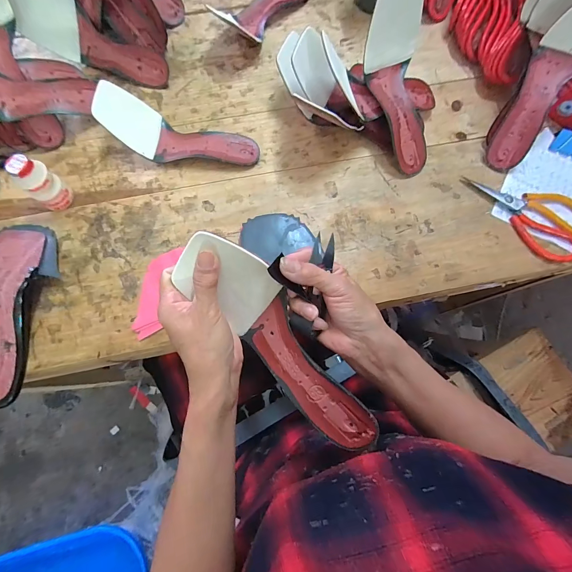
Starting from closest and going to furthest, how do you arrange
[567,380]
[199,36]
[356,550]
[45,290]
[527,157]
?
[356,550] < [45,290] < [527,157] < [199,36] < [567,380]

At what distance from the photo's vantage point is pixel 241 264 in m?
0.287

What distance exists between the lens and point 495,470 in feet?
0.777

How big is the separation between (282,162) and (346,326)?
32.4cm

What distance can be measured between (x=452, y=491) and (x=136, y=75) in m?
0.700

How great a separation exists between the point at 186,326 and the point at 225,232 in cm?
22.3

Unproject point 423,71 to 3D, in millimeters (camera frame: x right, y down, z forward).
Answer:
(249, -392, 567)

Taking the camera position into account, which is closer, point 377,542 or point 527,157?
point 377,542

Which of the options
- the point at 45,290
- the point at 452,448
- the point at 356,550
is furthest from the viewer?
the point at 45,290

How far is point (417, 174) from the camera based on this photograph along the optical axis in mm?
501

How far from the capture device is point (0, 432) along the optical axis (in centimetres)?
96.2

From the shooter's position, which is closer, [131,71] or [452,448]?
[452,448]

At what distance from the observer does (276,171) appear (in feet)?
1.615

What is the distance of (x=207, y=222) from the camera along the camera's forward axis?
1.519ft

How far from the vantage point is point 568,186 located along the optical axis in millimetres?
514

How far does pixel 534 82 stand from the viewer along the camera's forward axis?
1.570 ft

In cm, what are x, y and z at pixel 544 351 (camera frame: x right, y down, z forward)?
(51.8, 13.0, 63.9)

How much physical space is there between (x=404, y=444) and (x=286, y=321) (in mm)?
151

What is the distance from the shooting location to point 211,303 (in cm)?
27.4

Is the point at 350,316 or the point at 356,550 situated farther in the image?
the point at 350,316

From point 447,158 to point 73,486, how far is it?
1.333 m

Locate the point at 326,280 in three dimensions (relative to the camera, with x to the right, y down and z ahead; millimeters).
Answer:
(37, -5, 288)

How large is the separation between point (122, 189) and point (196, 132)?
15.0cm
